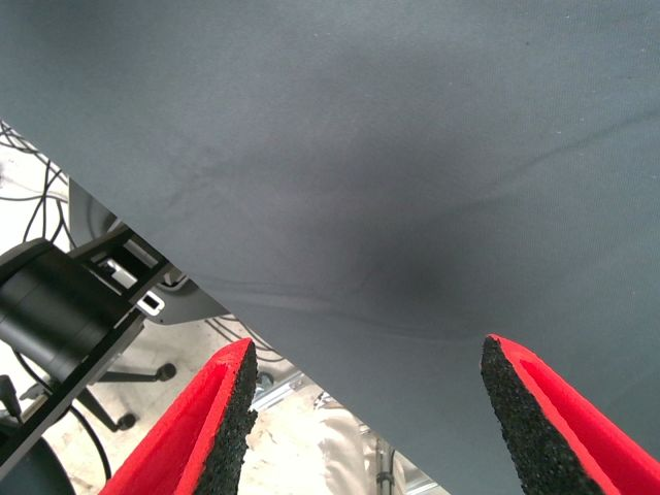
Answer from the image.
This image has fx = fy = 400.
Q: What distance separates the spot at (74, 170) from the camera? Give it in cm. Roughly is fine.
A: Roughly 24cm from the viewpoint.
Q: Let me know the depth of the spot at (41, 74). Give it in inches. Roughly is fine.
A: Somewhere near 8in.
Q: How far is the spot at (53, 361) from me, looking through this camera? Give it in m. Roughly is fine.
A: 0.46m from the camera.
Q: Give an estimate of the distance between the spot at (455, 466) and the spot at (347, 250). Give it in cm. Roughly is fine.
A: ~21cm
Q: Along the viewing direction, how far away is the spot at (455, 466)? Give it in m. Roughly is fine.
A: 0.31m from the camera.
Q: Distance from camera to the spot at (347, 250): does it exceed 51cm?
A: No
